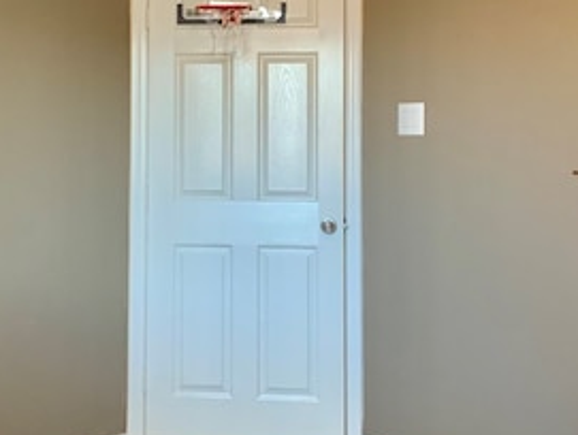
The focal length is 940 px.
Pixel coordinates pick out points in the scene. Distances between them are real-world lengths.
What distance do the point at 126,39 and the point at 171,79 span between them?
0.24 metres

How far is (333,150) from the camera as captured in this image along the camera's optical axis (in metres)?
3.69

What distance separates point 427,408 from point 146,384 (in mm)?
1098

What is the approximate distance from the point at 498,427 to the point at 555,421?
225 millimetres

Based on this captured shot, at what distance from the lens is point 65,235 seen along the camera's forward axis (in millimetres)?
3564

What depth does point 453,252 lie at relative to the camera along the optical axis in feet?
11.3

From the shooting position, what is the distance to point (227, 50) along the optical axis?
12.1ft

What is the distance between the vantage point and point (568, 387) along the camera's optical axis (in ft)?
10.4

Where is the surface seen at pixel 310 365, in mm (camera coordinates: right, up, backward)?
(80, -573, -3761)

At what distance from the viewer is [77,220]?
3.59m

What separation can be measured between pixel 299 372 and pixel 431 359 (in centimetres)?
54

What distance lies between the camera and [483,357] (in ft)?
11.1

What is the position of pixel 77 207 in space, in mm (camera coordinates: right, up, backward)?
(-813, 39, -3592)

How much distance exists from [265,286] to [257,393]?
1.37 ft

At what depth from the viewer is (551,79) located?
3126 mm

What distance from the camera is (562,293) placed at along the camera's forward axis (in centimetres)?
316

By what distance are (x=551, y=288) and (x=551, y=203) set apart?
28cm

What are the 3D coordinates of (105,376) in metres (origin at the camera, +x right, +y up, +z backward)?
(-0.72, -0.61, -3.71)
